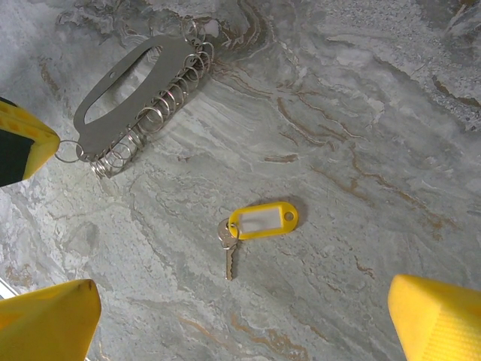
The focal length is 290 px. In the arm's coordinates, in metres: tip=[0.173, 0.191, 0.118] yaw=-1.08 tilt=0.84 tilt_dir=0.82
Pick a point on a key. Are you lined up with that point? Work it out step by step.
Key: at (229, 256)
Where the gripper would land, going straight down: (299, 287)
Offset right in the image ≈ -0.047 m
Offset up in the image ≈ 0.021 m
Image right, in the arm's axes = (cos(yaw), sin(yaw)) = (cos(-1.08), sin(-1.08)) = (0.471, -0.882)
Image up, in the arm's axes = (-sin(yaw), cos(yaw)) = (0.882, 0.471)
Move = offset right * image right + offset up * image up = -0.047 * (0.471, -0.882) + 0.021 * (0.882, 0.471) = (-0.004, 0.051) m
New position = tip + move = (0.173, 0.191) + (-0.004, 0.051) = (0.169, 0.242) m
Length of the move = sqrt((-0.004)^2 + 0.051^2) = 0.051 m
Lined up (within 0.02 m)? 0.051 >= 0.02, so no
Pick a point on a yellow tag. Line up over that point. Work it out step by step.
Yellow tag: at (264, 220)
Where the gripper would land, going straight down: (299, 287)
Offset right in the image ≈ -0.020 m
Offset up in the image ≈ 0.043 m
Image right, in the arm's axes = (cos(yaw), sin(yaw)) = (cos(-1.08), sin(-1.08)) = (0.471, -0.882)
Image up, in the arm's axes = (-sin(yaw), cos(yaw)) = (0.882, 0.471)
Move = offset right * image right + offset up * image up = -0.020 * (0.471, -0.882) + 0.043 * (0.882, 0.471) = (0.029, 0.038) m
New position = tip + move = (0.173, 0.191) + (0.029, 0.038) = (0.202, 0.229) m
Length of the move = sqrt(0.029^2 + 0.038^2) = 0.048 m
Already lined up (within 0.02 m)? 0.048 >= 0.02, so no
